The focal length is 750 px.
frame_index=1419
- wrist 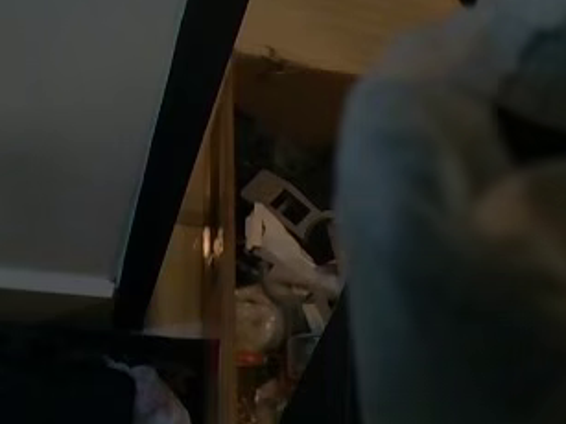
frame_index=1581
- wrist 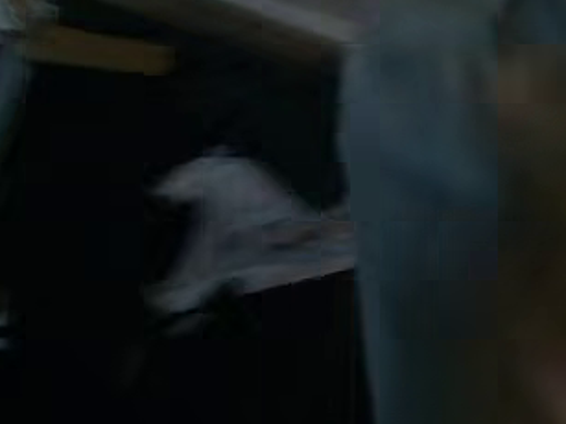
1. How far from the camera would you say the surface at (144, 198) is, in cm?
69.7 centimeters.
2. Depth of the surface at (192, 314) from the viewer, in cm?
67.9 centimeters, roughly.
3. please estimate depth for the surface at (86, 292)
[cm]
That's 67.4 centimeters.
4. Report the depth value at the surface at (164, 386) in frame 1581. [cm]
The camera is 66.7 centimeters from the surface at (164, 386) in frame 1581.
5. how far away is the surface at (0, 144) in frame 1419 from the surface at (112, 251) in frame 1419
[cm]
The distance is about 17.0 centimeters.
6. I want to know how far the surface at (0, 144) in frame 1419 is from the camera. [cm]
The camera is 52.4 centimeters from the surface at (0, 144) in frame 1419.
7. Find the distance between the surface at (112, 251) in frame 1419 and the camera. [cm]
66.9 centimeters, roughly.
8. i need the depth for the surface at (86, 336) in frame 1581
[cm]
66.7 centimeters from the camera.
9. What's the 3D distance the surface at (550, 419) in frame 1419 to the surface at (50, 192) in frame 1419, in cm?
Straight line: 52.4 centimeters.
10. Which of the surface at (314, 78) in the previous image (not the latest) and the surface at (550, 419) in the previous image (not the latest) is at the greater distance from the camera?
Looks like the surface at (314, 78) in the previous image (not the latest).
